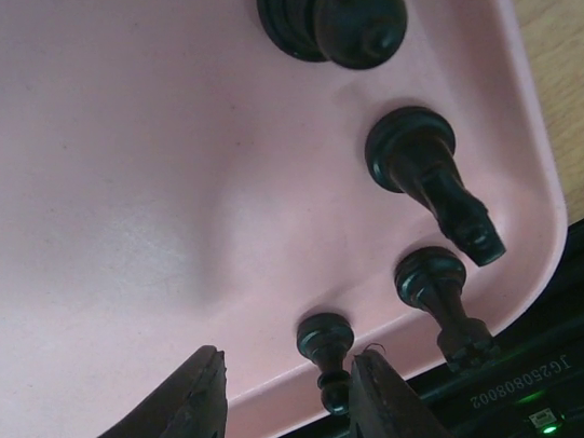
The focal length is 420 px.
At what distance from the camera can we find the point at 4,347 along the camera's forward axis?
0.353 ft

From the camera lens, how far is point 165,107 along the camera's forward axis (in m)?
0.078

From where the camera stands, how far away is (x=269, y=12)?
0.214ft

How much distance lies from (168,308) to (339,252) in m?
0.045

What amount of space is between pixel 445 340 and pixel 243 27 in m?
0.074

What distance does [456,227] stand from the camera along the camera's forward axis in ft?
0.215

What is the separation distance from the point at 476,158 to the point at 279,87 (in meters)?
0.045

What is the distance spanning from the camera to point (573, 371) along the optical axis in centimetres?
13.3

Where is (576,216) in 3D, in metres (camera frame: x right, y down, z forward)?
(0.074, -0.001, 0.109)

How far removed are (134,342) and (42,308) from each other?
0.96 inches

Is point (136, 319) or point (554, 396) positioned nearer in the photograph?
point (136, 319)

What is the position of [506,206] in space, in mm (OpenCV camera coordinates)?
(49, -3, 96)

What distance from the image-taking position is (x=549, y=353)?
0.139 metres

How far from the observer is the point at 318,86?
0.079 metres

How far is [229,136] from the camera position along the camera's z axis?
0.270ft

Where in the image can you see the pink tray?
(105, 180)

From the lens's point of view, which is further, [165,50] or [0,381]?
[0,381]

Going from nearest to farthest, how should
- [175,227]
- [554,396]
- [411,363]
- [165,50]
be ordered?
1. [165,50]
2. [175,227]
3. [411,363]
4. [554,396]
